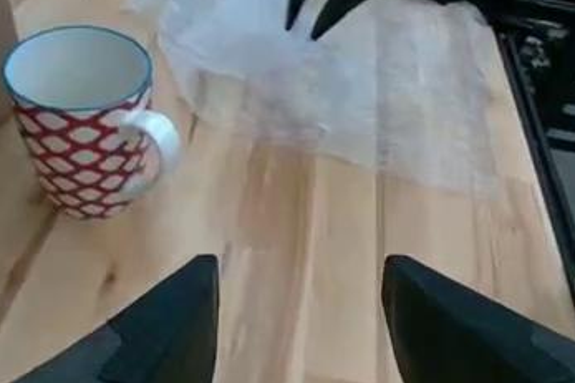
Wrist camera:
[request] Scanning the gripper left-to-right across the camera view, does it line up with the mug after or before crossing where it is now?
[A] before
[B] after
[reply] [A]
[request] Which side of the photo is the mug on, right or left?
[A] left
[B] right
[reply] [A]
